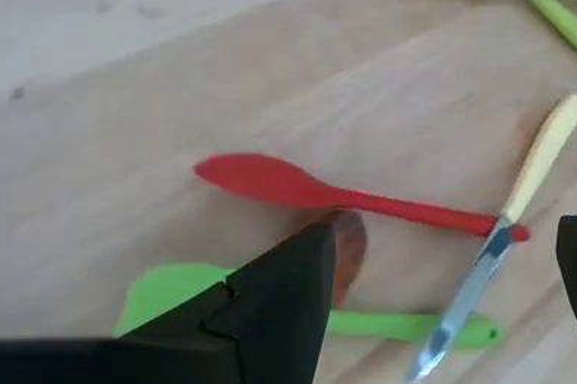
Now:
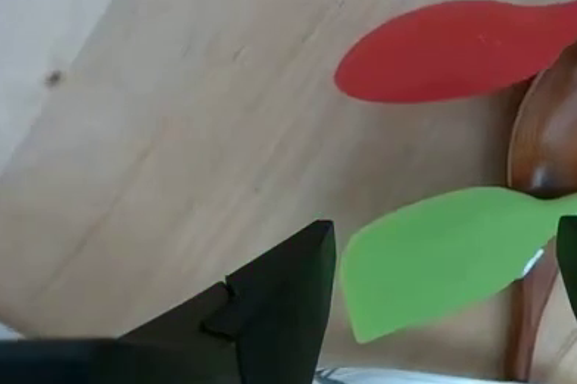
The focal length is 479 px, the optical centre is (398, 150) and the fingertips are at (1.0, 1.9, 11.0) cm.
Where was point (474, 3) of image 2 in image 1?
[292, 165]
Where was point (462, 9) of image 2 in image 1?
[284, 165]
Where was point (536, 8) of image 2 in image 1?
[322, 182]
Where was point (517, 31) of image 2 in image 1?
[305, 186]
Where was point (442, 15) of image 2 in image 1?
[271, 161]
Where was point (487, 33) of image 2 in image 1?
[289, 179]
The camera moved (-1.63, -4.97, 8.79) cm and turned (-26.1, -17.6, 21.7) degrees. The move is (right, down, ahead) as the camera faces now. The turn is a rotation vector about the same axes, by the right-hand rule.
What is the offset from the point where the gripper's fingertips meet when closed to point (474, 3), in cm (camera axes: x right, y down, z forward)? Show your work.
Match in image 1: (292, 165)
Lens distortion: small
With the camera's turn undone = (292, 165) rotated by (26.1, 17.6, -21.7) degrees = (408, -47)
Shift in x = 408 - 474 = -66 px
Pixels from centre = 408 - 398 = 10 px
Depth = (focal length * move right - pixels from centre * move ahead) / shift = (479 * (-1.63) - 10 * 8.79) / (-66) = (-780.77 - 87.9) / (-66) = -868.67 / (-66) = 13.2 cm
Right of the camera = (x - centre x) * depth / focal length = (474 - 398) * 13.2 / 479 = 2.1 cm
Down from the camera = (y - centre y) * depth / focal length = (3 - 150) * 13.2 / 479 = -4.1 cm
From the fingertips = (right, down, depth) - fingertips = (2.1, -4.1, 13.2) - (1.0, 1.9, 11.0) = (1.1, -6.0, 2.2) cm
If I closed now, would that point be between the fingertips? no
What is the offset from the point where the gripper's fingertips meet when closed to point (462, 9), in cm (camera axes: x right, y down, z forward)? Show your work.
Match in image 1: (284, 165)
Lens distortion: small
With the camera's turn undone = (284, 165) rotated by (26.1, 17.6, -21.7) degrees = (400, -43)
Shift in x = 400 - 462 = -62 px
Pixels from centre = 400 - 398 = 2 px
Depth = (focal length * move right - pixels from centre * move ahead) / shift = (479 * (-1.63) - 2 * 8.79) / (-62) = (-780.77 - 17.58) / (-62) = -798.35 / (-62) = 12.9 cm
Right of the camera = (x - centre x) * depth / focal length = (462 - 398) * 12.9 / 479 = 1.7 cm
Down from the camera = (y - centre y) * depth / focal length = (9 - 150) * 12.9 / 479 = -3.8 cm
From the fingertips = (right, down, depth) - fingertips = (1.7, -3.8, 12.9) - (1.0, 1.9, 11.0) = (0.7, -5.7, 1.9) cm
If I closed now, would that point be between the fingertips? no
